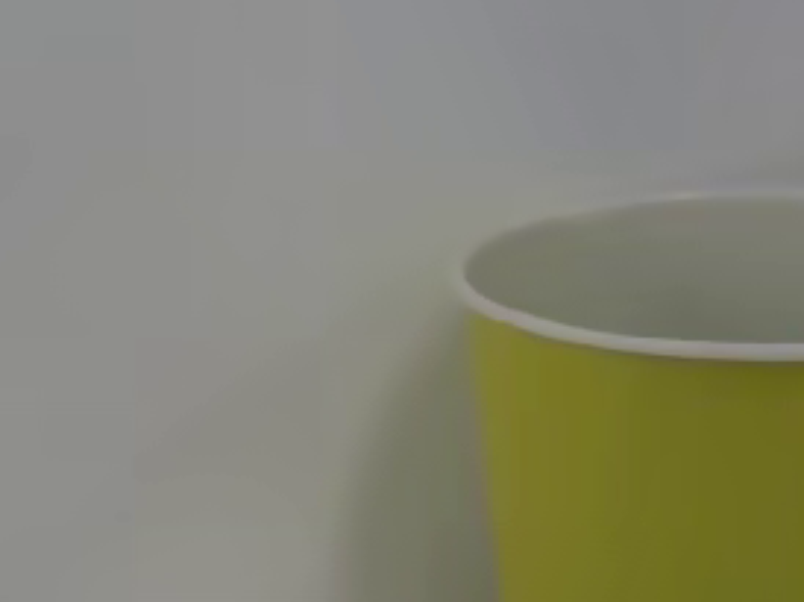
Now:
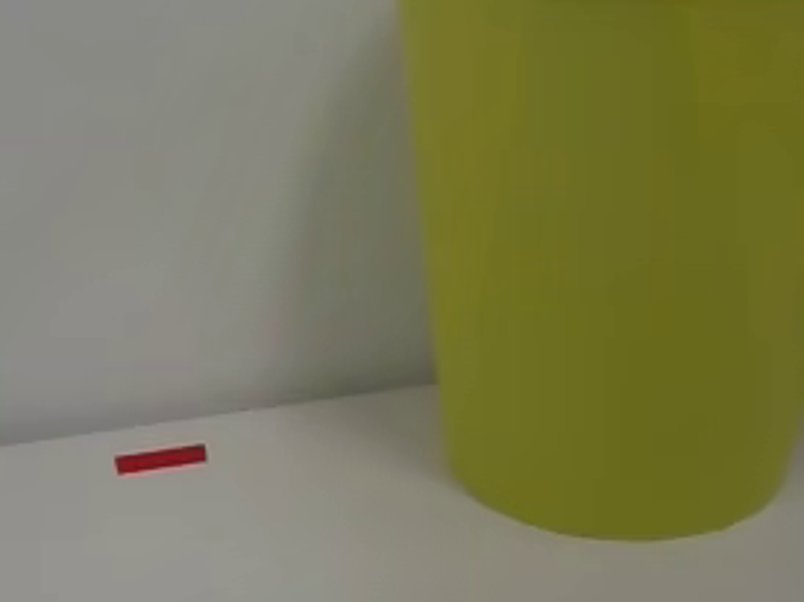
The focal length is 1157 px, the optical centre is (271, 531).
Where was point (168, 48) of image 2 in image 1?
[215, 359]
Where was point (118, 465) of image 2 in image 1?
out of view
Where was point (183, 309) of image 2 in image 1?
out of view
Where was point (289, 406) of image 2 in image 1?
out of view
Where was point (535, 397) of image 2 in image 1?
out of view
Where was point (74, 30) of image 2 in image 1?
[116, 345]
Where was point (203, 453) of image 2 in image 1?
out of view
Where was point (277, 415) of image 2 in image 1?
out of view
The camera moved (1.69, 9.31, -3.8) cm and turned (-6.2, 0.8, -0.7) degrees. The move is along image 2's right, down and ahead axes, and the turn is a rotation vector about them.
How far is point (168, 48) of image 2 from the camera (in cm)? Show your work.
Match in image 1: (215, 359)
Lens distortion: small
With the camera's turn undone = (215, 359) rotated by (6.2, -0.8, 0.7) degrees = (200, 227)
Parallax in y = 227 - 48 = 179 px
Pixels from centre = 227 - 531 = -304 px
Depth = (focal length × move down - pixels from centre × move ahead) / parallax = (1157 × 9.31 - (-304) × (-3.8)) / 179 = (10771.67 - 1155.2) / 179 = 9616.47 / 179 = 53.7 cm
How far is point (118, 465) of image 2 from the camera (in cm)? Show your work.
Match in image 1: out of view, so can't triangulate
Depth by eye ≈ 58.7 cm
